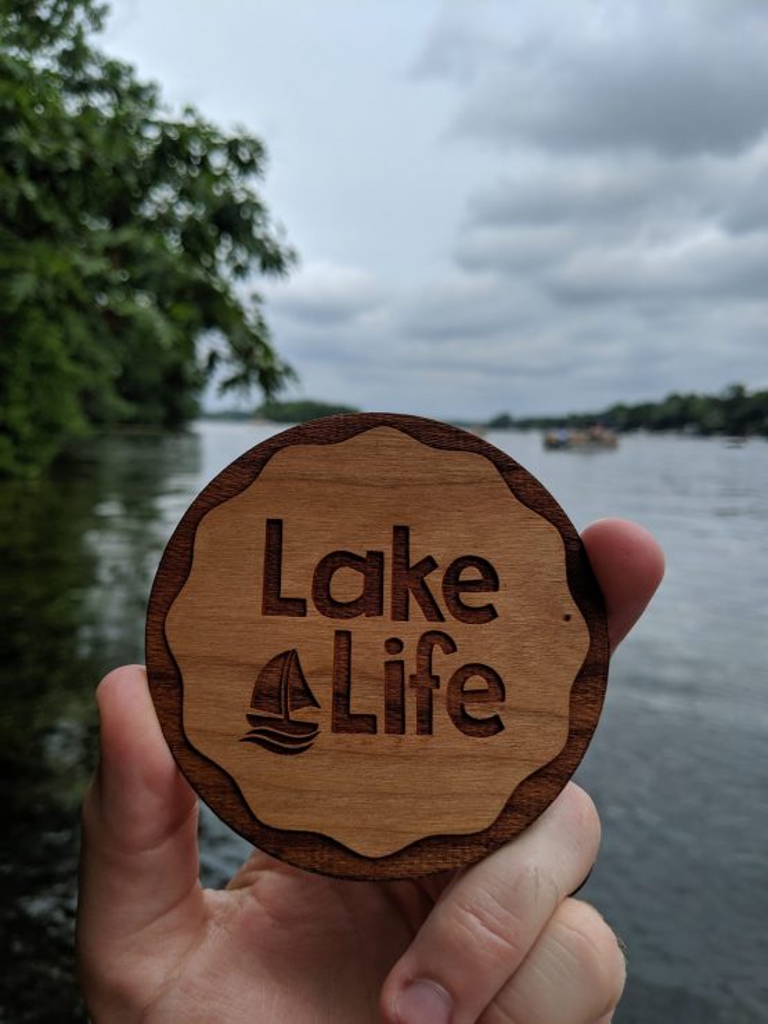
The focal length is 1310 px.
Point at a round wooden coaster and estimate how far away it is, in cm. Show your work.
Pixel: (375, 646)
Edge pixels: (276, 439), (475, 858)
Apparent size = √((475 - 276)² + (858 - 439)²) = 464 px
Real size ≈ 9.5 cm
Distance = focal length × real size / apparent size = 1310 × 9.5 / 464 = 26.8 cm
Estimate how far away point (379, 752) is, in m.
0.266
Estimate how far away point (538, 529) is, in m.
0.273
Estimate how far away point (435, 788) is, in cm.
26.5
